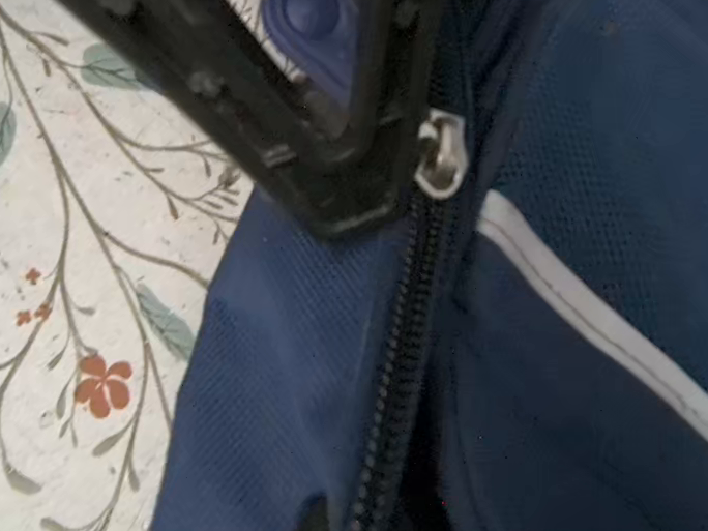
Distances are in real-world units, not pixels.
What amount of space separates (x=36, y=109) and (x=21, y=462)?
91 mm

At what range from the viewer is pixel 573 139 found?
0.139 metres

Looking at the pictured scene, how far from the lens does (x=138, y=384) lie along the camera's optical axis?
20.0 cm

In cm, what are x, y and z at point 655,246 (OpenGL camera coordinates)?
(6.1, 0.4, -14.3)

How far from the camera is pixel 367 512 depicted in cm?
8.8

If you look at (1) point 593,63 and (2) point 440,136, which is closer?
(2) point 440,136

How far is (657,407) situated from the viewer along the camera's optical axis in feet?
0.439

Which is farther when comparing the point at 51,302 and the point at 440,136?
the point at 51,302

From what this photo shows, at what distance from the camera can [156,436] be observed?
19.9 centimetres

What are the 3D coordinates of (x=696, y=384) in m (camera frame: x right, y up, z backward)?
(0.067, -0.021, -0.141)

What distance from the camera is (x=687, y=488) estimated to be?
0.132 m

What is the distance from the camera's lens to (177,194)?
0.696 feet

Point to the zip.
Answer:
(393, 341)

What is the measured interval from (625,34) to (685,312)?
56 mm

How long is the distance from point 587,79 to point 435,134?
0.055 metres

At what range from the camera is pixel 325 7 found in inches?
3.63

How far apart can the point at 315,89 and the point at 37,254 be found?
131 mm

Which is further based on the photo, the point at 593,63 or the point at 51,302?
the point at 51,302
